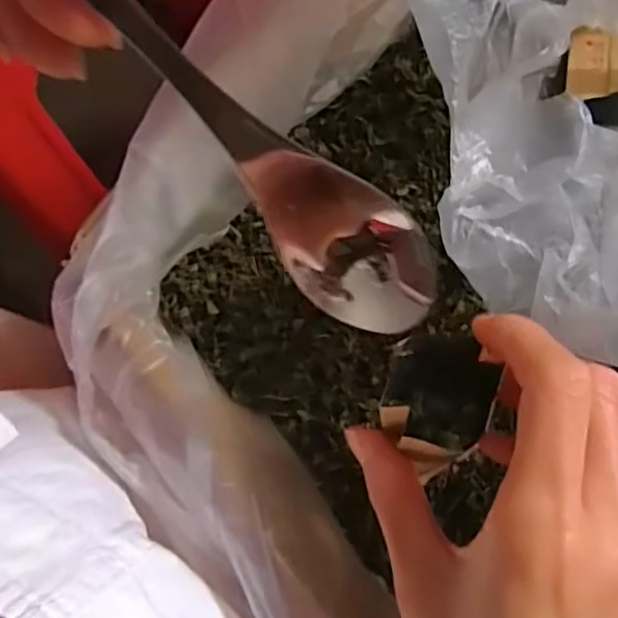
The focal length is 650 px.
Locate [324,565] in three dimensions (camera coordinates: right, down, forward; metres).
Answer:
(0.009, 0.104, 0.261)

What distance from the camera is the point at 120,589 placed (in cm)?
22.9

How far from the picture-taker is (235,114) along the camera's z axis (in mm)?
147

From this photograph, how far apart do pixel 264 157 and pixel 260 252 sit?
6.92 inches

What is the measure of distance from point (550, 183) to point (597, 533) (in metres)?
0.110

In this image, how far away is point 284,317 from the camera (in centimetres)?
33.7

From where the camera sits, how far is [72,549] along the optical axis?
0.235m

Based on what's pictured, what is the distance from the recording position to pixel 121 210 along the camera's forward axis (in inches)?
11.50

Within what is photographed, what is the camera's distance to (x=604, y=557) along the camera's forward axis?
0.155m

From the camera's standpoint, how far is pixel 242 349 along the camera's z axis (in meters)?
0.331

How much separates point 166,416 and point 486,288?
0.451ft

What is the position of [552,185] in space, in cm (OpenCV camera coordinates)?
(8.1, -4.0, 20.2)

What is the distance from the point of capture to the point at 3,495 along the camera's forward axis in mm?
245

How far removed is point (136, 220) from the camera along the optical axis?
0.962 feet

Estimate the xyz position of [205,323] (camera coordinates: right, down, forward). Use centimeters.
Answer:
(-4.5, 0.8, 33.2)

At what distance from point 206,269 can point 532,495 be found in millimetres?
211
